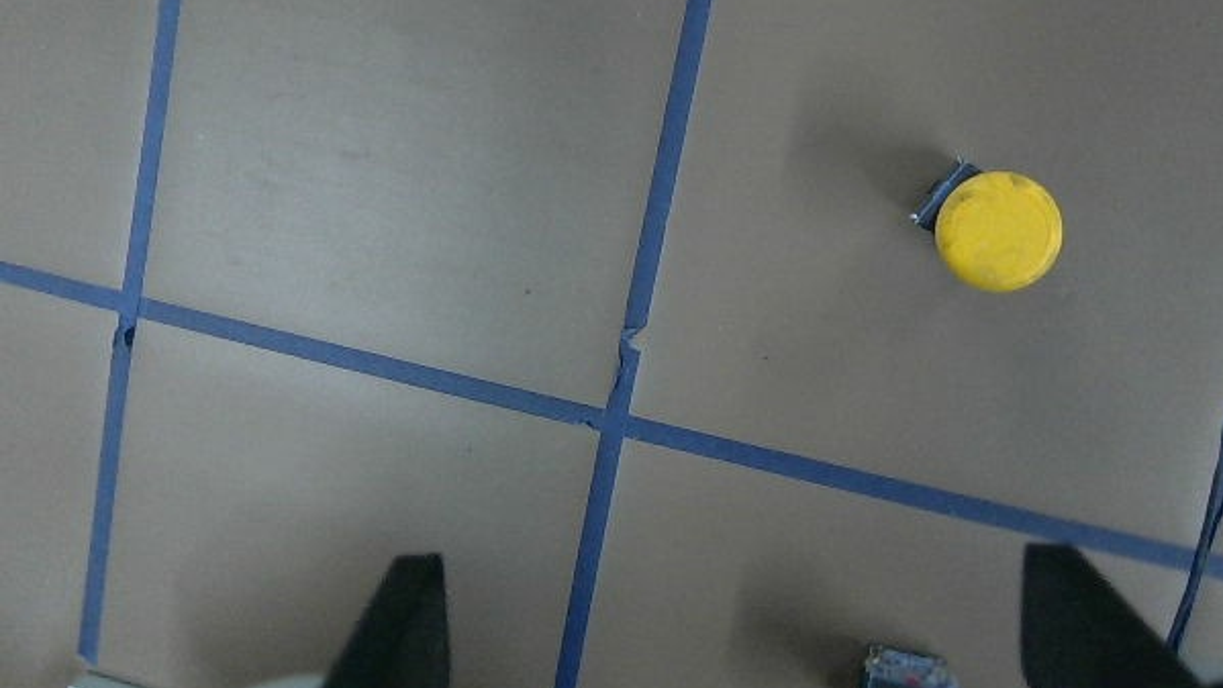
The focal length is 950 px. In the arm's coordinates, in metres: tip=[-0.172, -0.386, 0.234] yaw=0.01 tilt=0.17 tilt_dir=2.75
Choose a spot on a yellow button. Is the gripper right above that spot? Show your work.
Yellow button: pixel (1001, 223)
Where the gripper would land: (782, 345)
Gap right in the picture ~ 0.075 m
Gap up in the picture ~ 0.053 m
Picture right, in the arm's axes = (cos(yaw), sin(yaw)) = (cos(0.01), sin(0.01)) = (1.000, 0.010)
Picture up, in the arm's axes = (-sin(yaw), cos(yaw)) = (-0.010, 1.000)
Move = gap right * picture right + gap up * picture up = 0.075 * (1.000, 0.010) + 0.053 * (-0.010, 1.000) = (0.074, 0.054) m
Goal = tip + move = (-0.172, -0.386) + (0.074, 0.054) = (-0.098, -0.332) m
Distance to move = sqrt(0.074**2 + 0.054**2) = 0.092 m
Lined up (within 0.02 m)? 0.092 >= 0.02, so no
